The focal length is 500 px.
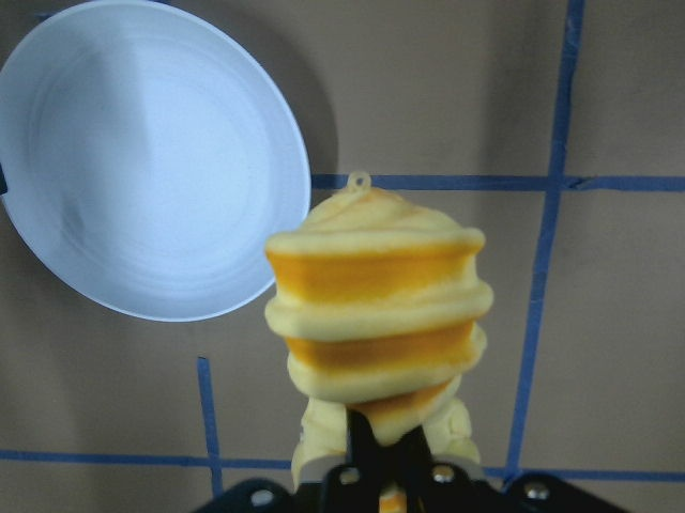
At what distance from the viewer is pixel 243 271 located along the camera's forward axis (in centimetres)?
34.3

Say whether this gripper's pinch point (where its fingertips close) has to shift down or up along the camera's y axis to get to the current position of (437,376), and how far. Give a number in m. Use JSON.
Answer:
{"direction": "up", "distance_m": 0.028}

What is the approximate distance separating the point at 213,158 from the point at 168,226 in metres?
0.06

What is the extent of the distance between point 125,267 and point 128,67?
13.6cm

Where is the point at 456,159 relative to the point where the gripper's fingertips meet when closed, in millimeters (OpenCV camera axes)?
(60, -121, 160)

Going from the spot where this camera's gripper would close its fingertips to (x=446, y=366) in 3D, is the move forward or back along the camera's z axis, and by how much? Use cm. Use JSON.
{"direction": "back", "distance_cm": 3.6}

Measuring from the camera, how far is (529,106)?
1.007 feet

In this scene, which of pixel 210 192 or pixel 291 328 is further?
pixel 210 192

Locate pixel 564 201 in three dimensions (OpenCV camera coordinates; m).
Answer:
(0.145, -0.037, 0.327)

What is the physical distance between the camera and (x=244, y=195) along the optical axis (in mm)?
334

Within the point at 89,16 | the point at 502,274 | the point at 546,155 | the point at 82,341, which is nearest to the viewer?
the point at 89,16

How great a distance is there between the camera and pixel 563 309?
1.163ft

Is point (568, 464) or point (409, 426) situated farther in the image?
point (568, 464)

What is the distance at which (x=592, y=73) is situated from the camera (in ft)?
0.98

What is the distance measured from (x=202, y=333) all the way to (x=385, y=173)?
0.18m

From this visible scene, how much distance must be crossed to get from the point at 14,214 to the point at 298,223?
0.600ft

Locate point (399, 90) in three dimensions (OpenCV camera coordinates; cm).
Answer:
(3.5, -10.4, 30.7)

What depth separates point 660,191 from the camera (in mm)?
322

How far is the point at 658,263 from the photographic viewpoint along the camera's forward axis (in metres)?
0.34

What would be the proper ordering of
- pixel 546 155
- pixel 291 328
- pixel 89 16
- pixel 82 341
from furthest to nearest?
1. pixel 82 341
2. pixel 546 155
3. pixel 89 16
4. pixel 291 328

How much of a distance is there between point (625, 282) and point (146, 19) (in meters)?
0.35

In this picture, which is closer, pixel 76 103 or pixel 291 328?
pixel 291 328

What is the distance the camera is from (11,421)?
1.356 feet

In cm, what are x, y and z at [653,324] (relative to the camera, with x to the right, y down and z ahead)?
(22.2, 4.8, 35.5)

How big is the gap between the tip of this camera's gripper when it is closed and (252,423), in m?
0.27

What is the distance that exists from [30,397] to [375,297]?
40.1 cm

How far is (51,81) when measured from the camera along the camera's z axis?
1.004ft
